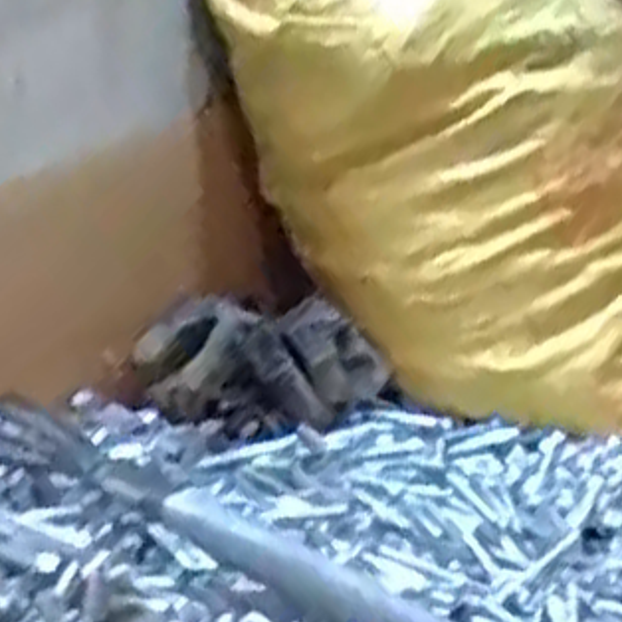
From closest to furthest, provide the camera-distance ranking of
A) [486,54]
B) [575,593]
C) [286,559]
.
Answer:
[286,559] < [575,593] < [486,54]

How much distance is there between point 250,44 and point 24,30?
160 millimetres

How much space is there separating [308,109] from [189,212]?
0.11m

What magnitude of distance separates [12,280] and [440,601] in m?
0.28

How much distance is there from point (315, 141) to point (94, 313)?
17.0cm

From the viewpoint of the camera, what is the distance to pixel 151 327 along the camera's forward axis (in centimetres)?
86.3

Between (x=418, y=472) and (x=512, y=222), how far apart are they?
159 mm

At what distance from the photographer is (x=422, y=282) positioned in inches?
34.61

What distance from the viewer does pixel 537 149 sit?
2.759ft

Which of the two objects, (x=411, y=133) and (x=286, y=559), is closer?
(x=286, y=559)

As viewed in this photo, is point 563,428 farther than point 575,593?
Yes

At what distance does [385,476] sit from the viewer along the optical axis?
825 millimetres

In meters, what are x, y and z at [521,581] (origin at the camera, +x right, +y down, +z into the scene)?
(0.109, 0.140, 0.727)

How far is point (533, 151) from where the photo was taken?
84.1 centimetres

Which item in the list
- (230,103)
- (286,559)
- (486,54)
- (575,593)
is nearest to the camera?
(286,559)

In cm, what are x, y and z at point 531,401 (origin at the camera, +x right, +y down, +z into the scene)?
(13.6, 5.6, 86.8)

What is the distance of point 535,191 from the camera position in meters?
0.84

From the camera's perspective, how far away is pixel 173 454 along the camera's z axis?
816mm

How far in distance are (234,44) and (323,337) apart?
0.618 ft

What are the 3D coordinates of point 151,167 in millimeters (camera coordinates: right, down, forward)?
(-95, -86, 867)

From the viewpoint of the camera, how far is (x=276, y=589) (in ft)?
2.01

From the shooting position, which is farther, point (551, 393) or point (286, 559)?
point (551, 393)

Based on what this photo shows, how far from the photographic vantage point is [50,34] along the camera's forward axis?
2.537 ft
